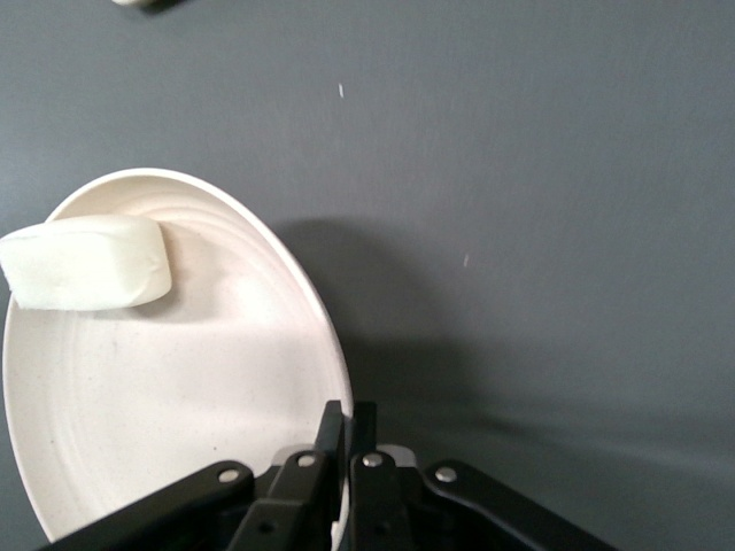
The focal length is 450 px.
Depth to point x=245, y=164, please. Give it in inches.
Looks like 9.6 inches.
What depth would a depth sensor at the camera report for point x=376, y=281? Give it in inches.
I'd estimate 8.3 inches.
Which one is closer to the lens, point x=341, y=511 or point x=428, y=488, in this image?
That's point x=428, y=488.
Give me the depth of point x=334, y=198. Give it in inches.
Approximately 8.6 inches.
Depth estimate for point x=204, y=457, please. Give it in inches.
Looks like 7.9 inches.
Straight-line distance, point x=214, y=332 to point x=376, y=281? Give it in inches.
~3.0 inches
So is point x=214, y=332 further from the camera than 3.6 inches, would you say?
Yep.
